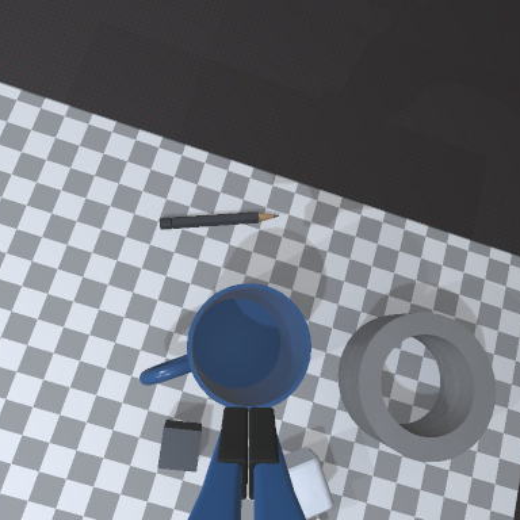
lateral correction for the spot at pixel 496,427	right
the plug side-to-side offset from the jaws	0.044 metres to the right
jaw alignment to the cube	0.051 metres to the left, 0.097 metres down
side shift to align with the roll of tape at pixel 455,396	0.169 metres to the right
sideways alignment to the mug	0.006 metres to the left
the pencil offset from fingertips	0.032 metres to the left, 0.067 metres up, 0.219 metres forward
finger alignment to the spot at pixel 109,133	0.125 metres to the left, 0.143 metres up
tool tip to the mug along axis	0.196 metres
